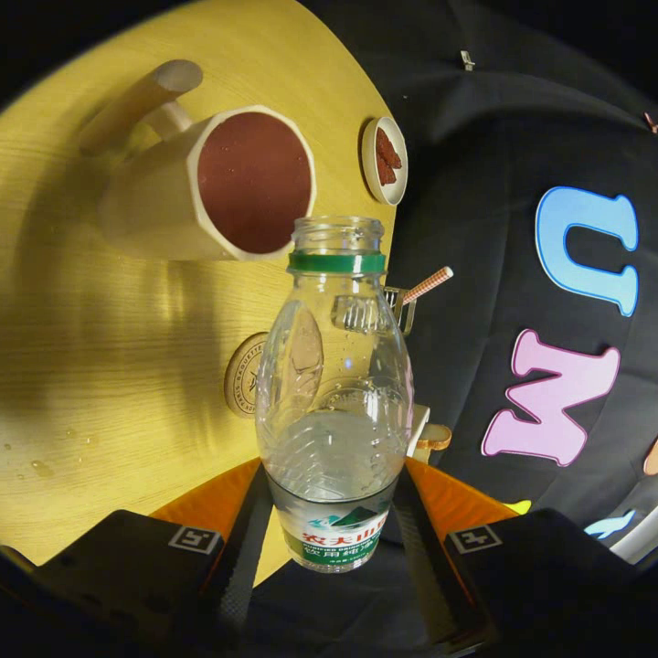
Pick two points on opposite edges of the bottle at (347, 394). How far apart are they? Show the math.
Real size ≈ 5.5 cm
Edge pixels: (257, 394), (411, 394)
Size in pixels = 411 - 257 = 154 px
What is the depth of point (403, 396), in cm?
10.2
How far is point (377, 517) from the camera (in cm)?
10.7
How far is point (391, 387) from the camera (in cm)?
9.8
